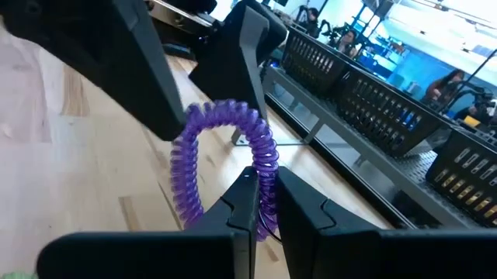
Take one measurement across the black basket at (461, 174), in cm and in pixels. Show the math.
Real size ≈ 6.7 cm
Edge pixels: (461, 129), (461, 208)
Apparent size = 208 − 129 = 79 px
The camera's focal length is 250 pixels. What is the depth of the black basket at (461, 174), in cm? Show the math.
Depth = focal length × real size / apparent size = 250 × 6.7 / 79 = 21.2 cm
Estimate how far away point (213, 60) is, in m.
0.16
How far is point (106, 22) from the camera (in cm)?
8.3
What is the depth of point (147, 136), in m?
0.34
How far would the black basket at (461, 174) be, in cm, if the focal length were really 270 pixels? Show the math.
Depth = focal length × real size / apparent size = 270 × 6.7 / 79 = 22.9 cm
